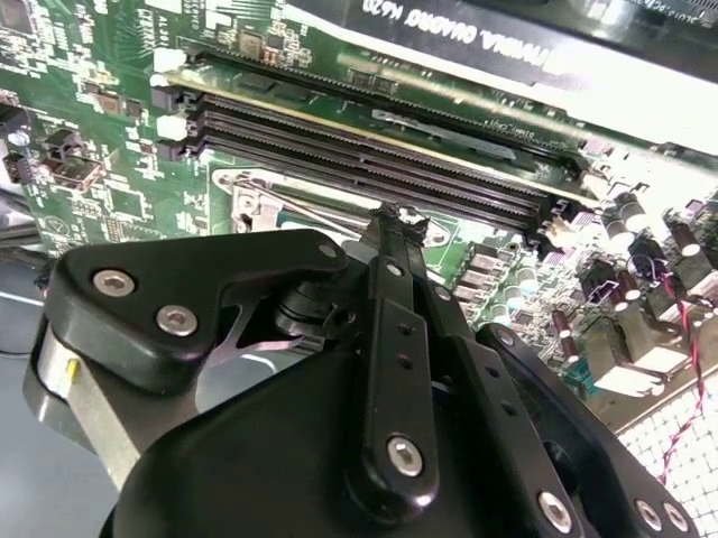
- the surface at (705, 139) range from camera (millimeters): 78
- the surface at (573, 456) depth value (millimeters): 93
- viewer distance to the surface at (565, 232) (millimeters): 160
